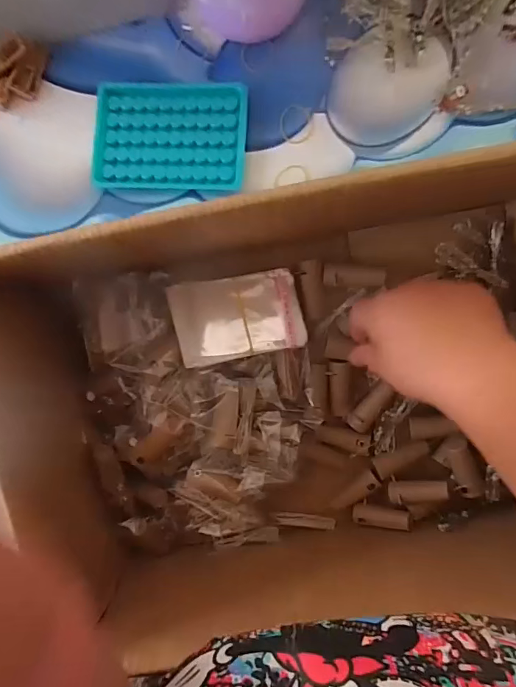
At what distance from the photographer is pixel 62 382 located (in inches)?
13.75

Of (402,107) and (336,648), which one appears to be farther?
(402,107)

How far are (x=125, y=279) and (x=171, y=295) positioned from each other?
4.0 centimetres

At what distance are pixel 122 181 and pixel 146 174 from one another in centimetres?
2.4

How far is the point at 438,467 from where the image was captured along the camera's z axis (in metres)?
0.374

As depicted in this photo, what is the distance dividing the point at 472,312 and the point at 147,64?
0.367m

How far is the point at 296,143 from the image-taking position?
0.394m

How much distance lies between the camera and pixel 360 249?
0.379 metres

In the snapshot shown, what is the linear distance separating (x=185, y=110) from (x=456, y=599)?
1.466 feet

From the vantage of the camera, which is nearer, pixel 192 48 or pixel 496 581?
pixel 496 581

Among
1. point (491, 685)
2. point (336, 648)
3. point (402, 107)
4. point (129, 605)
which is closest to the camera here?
point (491, 685)

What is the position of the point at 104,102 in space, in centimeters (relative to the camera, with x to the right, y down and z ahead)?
(-13.6, -21.2, 41.2)

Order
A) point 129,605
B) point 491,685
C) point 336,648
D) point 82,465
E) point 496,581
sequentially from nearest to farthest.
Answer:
point 491,685 → point 336,648 → point 496,581 → point 129,605 → point 82,465

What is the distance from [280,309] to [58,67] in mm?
309

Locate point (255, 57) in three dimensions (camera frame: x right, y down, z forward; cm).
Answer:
(-0.2, -25.2, 41.4)

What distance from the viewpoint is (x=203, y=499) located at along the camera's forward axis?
35.7cm

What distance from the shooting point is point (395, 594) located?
0.971 ft

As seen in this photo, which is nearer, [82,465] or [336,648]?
[336,648]

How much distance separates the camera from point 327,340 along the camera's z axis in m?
0.371

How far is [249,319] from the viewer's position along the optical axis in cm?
35.6

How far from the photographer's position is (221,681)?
0.209 m

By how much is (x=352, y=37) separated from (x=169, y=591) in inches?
19.07

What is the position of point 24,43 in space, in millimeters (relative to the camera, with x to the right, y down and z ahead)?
(-204, -260, 412)
